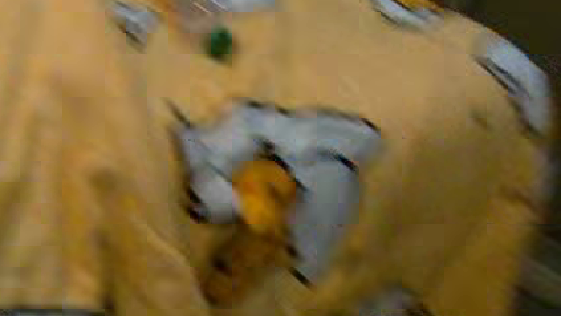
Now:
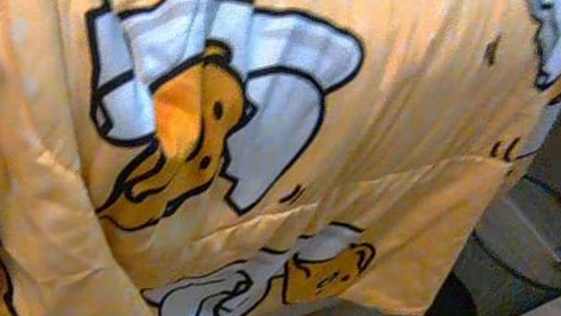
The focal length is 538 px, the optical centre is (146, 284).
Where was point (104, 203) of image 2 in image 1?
[202, 278]
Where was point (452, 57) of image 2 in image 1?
[452, 127]
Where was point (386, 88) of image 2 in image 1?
[407, 160]
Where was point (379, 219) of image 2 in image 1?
[428, 277]
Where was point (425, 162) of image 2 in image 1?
[454, 220]
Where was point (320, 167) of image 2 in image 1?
[367, 233]
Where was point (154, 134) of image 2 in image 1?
[237, 211]
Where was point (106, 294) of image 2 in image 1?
out of view
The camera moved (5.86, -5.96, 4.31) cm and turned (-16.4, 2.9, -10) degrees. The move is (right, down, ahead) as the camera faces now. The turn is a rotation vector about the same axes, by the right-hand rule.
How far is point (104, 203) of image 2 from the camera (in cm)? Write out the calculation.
Match in image 1: (202, 278)
Lens distortion: small
Corrected for the turn = (202, 278) rotated by (16.4, -2.9, 10) degrees = (190, 128)
Shift in x = 190 - 104 = 86 px
Pixels from centre = 190 - 146 = 44 px
Depth = (focal length * move right - pixels from centre * move ahead) / shift = (538 * 5.86 - 44 * 4.31) / 86 = (3152.68 - 189.64) / 86 = 2963.04 / 86 = 34.5 cm
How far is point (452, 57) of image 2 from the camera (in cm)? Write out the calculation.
Match in image 1: (452, 127)
Lens distortion: small
Corrected for the turn = (452, 127) rotated by (16.4, -2.9, 10) degrees = (489, 11)
Shift in y = 11 - 57 = -46 px
Pixels from centre = 11 - 284 = -273 px
Depth = (focal length * move down - pixels from centre * move ahead) / shift = (538 * (-5.96) - (-273) * 4.31) / (-46) = (-3206.48 - (-1176.63)) / (-46) = -2029.85 / (-46) = 44.1 cm
